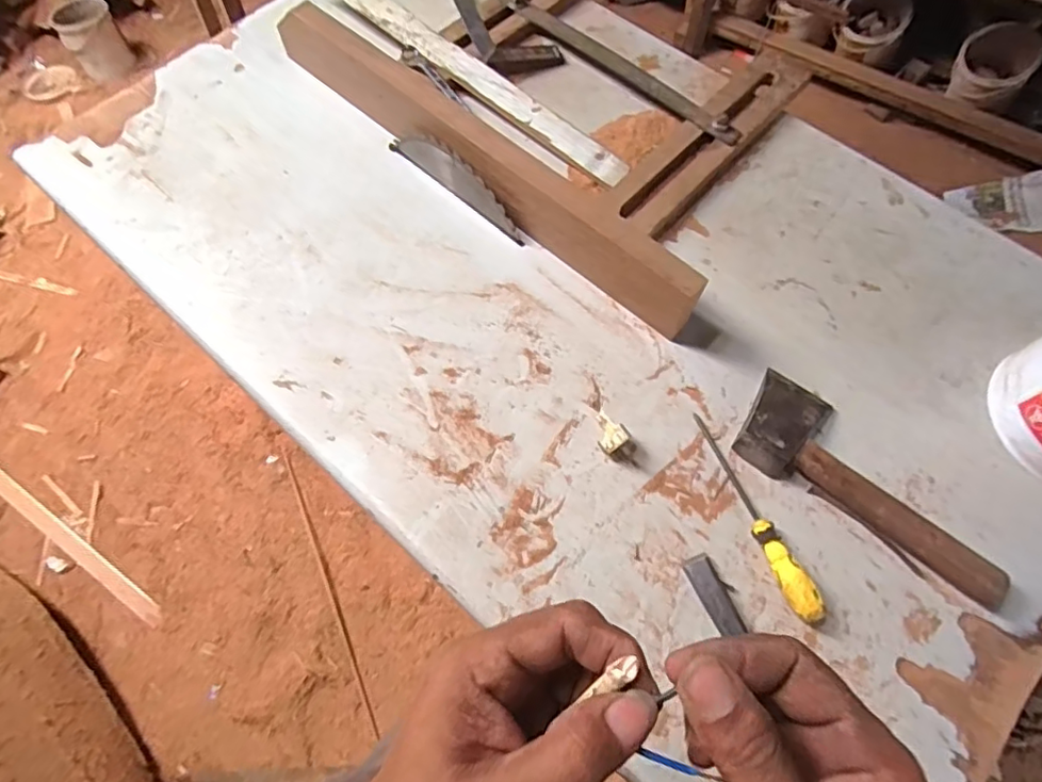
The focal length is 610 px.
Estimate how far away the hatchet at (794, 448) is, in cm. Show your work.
Edge pixels: (743, 422), (1010, 584)
Real size across the line of sight ≈ 30.5 cm
Apparent size = √((1010 − 743)² + (584 − 422)²) = 312 px
Depth = focal length × real size / apparent size = 610 × 30.5 / 312 = 59.6 cm
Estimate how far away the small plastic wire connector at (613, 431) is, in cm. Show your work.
Edge pixels: (604, 411), (604, 453)
Real size across the line of sight ≈ 4.3 cm
Apparent size = 453 − 411 = 42 px
Depth = focal length × real size / apparent size = 610 × 4.3 / 42 = 62.5 cm
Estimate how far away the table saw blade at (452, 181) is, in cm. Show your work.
Edge pixels: (391, 142), (525, 242)
Real size across the line of sight ≈ 19.7 cm
Apparent size = √((525 − 391)² + (242 − 142)²) = 167 px
Depth = focal length × real size / apparent size = 610 × 19.7 / 167 = 72.0 cm
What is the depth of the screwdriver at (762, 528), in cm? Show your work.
Edge pixels: (697, 414), (813, 625)
Real size across the line of sight ≈ 23.3 cm
Apparent size = √((813 − 697)² + (625 − 414)²) = 241 px
Depth = focal length × real size / apparent size = 610 × 23.3 / 241 = 59.0 cm
